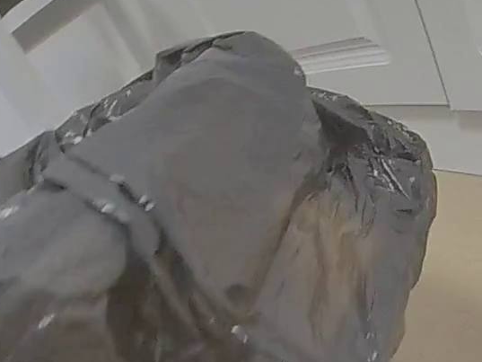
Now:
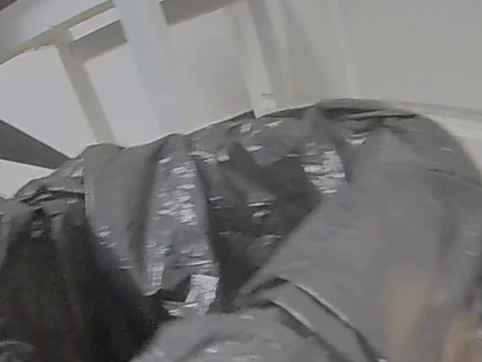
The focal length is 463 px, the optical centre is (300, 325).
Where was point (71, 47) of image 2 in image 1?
out of view
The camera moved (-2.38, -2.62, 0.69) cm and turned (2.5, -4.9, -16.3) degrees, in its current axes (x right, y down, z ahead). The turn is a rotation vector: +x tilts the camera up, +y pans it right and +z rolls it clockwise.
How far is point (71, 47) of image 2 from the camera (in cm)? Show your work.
Match in image 1: out of view, so can't triangulate
Depth by eye ≈ 65.1 cm
